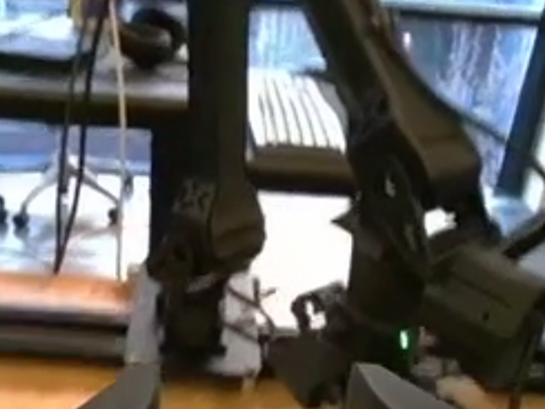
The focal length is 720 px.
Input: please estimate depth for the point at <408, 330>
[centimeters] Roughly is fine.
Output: 51 centimeters
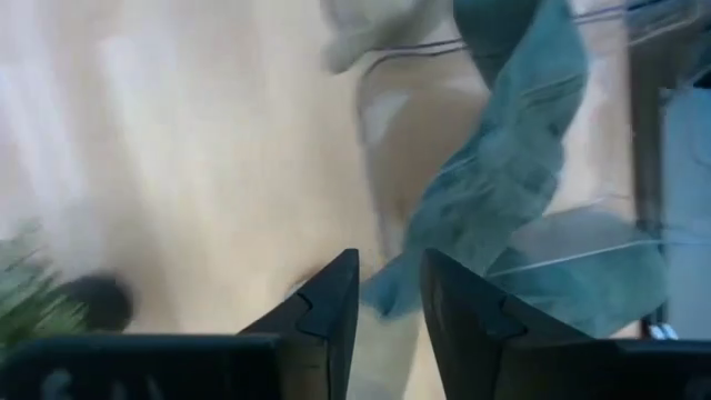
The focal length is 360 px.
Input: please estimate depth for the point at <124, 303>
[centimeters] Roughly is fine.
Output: 34 centimeters
